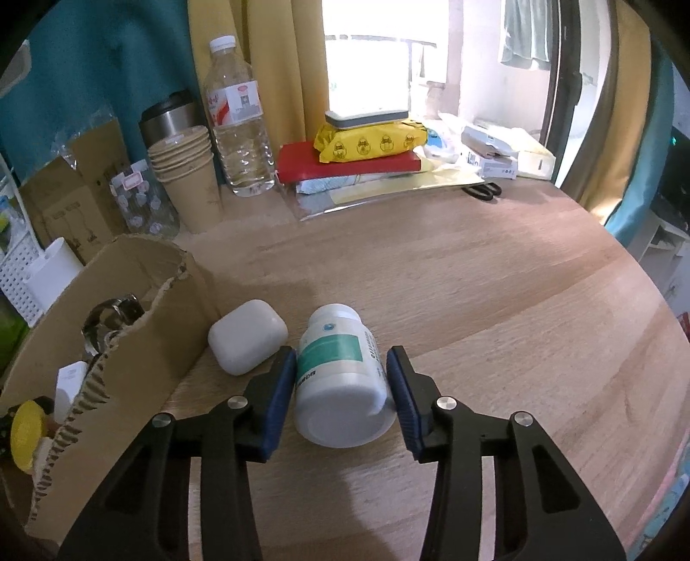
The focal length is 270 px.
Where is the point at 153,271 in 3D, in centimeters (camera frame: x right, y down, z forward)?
(-17.0, -1.0, 19.8)

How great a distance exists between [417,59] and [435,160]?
75.72 inches

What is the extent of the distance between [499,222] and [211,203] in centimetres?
32.9

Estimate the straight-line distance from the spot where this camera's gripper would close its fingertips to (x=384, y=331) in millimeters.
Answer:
58

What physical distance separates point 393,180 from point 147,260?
0.29 meters

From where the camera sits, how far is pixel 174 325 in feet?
0.45

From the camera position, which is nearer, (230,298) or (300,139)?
(230,298)

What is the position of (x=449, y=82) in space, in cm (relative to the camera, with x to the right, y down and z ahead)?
(83.2, -153.9, 149.0)

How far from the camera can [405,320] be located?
18.4 cm

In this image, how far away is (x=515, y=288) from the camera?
0.19 metres

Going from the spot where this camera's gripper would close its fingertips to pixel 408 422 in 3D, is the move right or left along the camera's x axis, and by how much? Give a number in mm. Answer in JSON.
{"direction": "right", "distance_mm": 21}

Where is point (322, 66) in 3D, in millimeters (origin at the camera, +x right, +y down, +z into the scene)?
(-25, -293, 273)

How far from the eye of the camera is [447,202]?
0.943ft

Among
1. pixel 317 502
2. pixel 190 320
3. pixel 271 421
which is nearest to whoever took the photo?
pixel 271 421

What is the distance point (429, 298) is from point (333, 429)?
13.2 centimetres

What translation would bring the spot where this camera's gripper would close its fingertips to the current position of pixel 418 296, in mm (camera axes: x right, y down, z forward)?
(59, -26, 69)

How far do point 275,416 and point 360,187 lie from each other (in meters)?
0.29

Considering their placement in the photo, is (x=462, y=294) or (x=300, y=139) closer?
(x=462, y=294)

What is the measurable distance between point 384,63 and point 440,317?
209.3 centimetres

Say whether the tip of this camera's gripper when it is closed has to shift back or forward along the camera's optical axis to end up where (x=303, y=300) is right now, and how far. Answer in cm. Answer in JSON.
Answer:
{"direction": "forward", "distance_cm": 7.5}

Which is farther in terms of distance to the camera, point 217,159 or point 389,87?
point 389,87

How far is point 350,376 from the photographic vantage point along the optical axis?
0.299 ft

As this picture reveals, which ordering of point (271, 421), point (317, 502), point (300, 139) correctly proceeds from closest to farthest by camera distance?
point (271, 421)
point (317, 502)
point (300, 139)

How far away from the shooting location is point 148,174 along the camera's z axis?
0.22 m

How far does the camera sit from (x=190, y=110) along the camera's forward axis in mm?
241

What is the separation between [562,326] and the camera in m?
0.16

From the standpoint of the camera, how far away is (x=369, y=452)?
125mm
